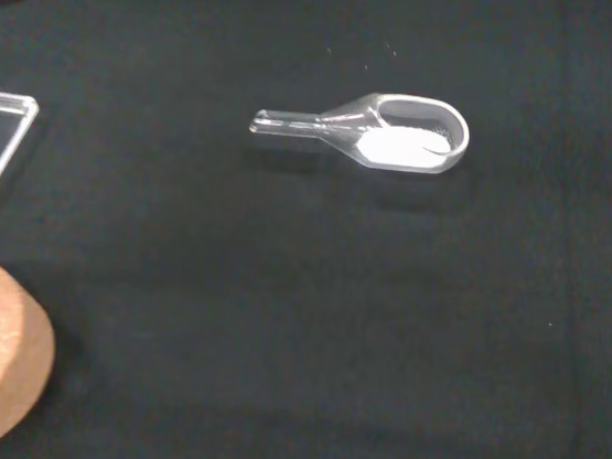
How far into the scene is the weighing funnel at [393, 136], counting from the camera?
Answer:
12.8 inches
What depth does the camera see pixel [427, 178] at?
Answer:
13.0 inches
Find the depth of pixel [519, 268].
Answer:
11.8 inches
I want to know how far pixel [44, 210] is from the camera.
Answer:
13.4 inches
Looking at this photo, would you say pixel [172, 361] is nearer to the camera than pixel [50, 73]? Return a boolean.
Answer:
true
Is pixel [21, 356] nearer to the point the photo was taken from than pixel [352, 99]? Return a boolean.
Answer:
true
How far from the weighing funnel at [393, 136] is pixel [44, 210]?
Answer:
7.0 inches
